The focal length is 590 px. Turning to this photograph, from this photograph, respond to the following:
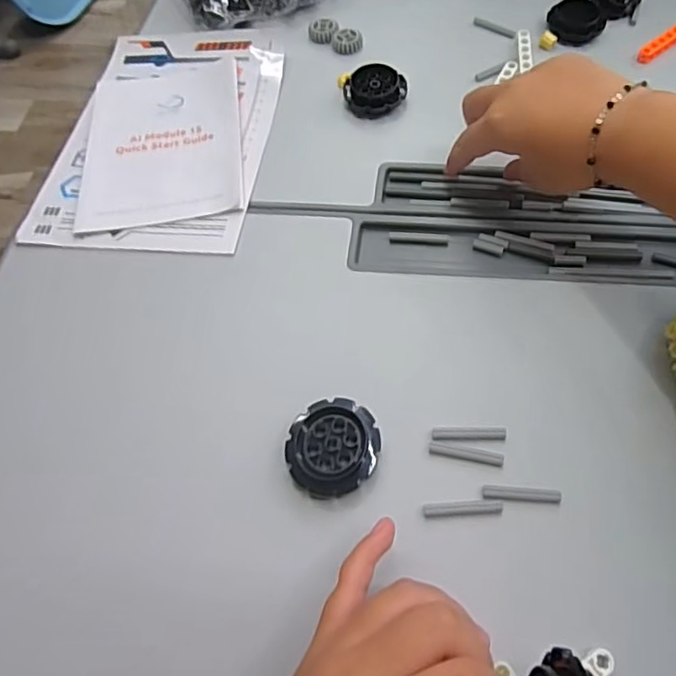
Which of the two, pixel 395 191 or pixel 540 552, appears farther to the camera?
pixel 395 191

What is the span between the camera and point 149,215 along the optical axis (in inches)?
16.38

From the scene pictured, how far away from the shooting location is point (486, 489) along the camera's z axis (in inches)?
12.47

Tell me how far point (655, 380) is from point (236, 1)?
42.2 centimetres

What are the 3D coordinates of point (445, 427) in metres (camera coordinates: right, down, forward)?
(0.060, 0.047, 0.331)

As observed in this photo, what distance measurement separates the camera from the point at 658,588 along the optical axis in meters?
0.289

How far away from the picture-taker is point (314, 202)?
1.339ft

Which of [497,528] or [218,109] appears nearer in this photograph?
[497,528]

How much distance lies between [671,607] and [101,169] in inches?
17.06

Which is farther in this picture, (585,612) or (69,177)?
(69,177)

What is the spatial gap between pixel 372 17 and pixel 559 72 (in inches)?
9.52

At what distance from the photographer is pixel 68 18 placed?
1380 mm

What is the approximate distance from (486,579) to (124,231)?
0.996 feet

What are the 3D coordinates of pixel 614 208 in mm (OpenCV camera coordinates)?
(187, -88, 371)

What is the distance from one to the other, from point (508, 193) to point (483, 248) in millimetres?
44

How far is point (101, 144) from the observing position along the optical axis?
441 mm

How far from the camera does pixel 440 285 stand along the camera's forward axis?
14.60 inches

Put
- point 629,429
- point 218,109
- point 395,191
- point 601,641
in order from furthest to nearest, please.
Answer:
point 218,109 → point 395,191 → point 629,429 → point 601,641

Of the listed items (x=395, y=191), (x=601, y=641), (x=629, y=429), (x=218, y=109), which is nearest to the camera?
(x=601, y=641)

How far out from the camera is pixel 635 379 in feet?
1.067

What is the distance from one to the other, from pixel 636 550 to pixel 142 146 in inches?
16.00

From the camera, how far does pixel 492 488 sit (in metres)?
0.317

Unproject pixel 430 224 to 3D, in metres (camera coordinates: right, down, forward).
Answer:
(0.063, -0.077, 0.389)
